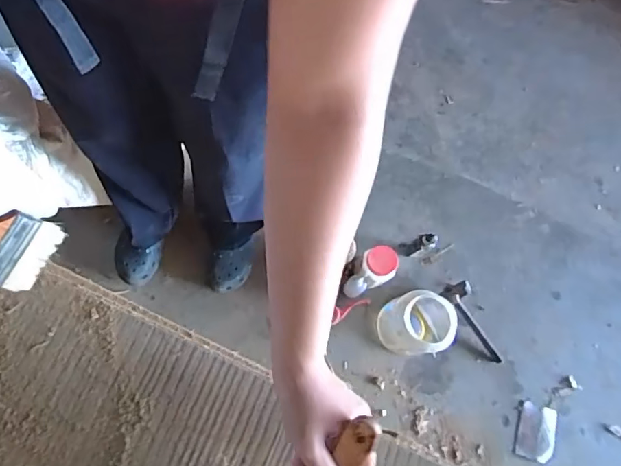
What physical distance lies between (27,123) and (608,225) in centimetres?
124.1

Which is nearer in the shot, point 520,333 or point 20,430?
point 20,430

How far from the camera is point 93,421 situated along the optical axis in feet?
1.544

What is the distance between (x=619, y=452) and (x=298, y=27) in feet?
3.732

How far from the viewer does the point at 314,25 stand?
26.1cm

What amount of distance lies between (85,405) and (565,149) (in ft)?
4.155

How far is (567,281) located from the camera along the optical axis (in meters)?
1.204

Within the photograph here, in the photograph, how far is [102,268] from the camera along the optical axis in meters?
1.074

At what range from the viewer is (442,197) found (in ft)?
4.053

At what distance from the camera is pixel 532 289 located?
119.4 cm

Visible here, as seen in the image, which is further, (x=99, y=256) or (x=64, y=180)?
(x=99, y=256)

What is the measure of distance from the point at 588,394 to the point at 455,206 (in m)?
0.480

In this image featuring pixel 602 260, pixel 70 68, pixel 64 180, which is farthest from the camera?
pixel 602 260

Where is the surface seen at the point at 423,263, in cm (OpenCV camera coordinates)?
(24.8, 7.0, 117.9)

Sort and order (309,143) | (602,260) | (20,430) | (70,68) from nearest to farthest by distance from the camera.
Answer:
(309,143) → (20,430) → (70,68) → (602,260)

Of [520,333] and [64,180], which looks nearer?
[64,180]

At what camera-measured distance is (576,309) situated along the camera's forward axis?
1182mm

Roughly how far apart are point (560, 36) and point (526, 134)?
325mm

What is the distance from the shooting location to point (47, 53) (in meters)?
0.565

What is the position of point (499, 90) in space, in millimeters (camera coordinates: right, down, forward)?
(473, -366, 1354)

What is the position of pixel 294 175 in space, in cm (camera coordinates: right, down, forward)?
(-1.3, -4.1, 35.8)

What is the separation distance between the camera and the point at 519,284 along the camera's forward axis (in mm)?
1204

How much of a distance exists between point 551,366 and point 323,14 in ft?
3.556
